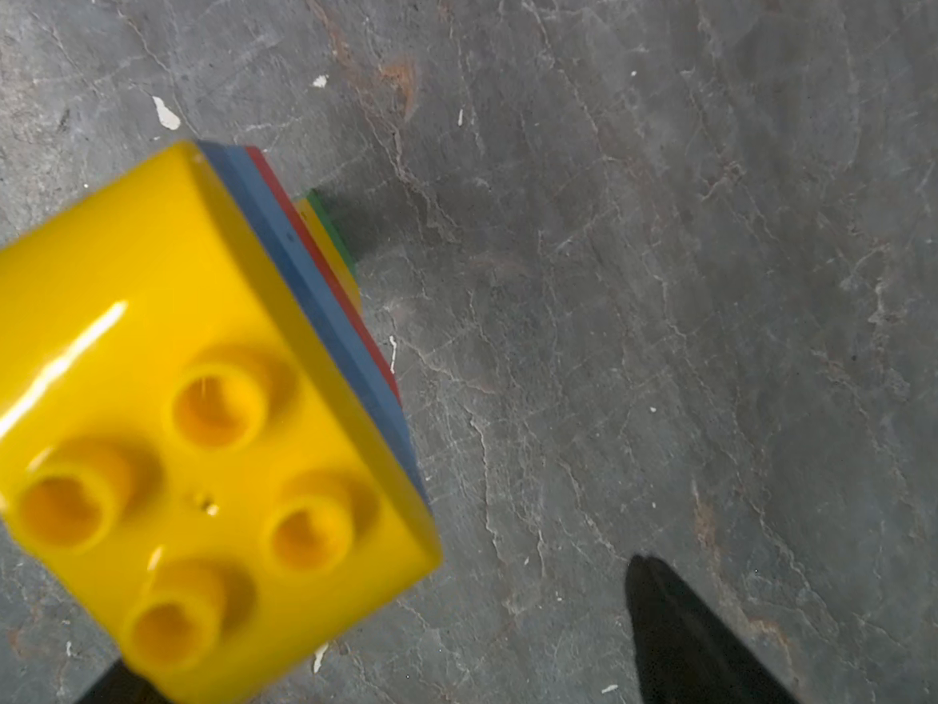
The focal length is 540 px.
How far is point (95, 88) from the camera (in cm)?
18.2
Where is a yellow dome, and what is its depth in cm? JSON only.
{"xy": [151, 400], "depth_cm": 5.5}
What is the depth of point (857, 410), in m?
0.27
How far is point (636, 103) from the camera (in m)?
0.22
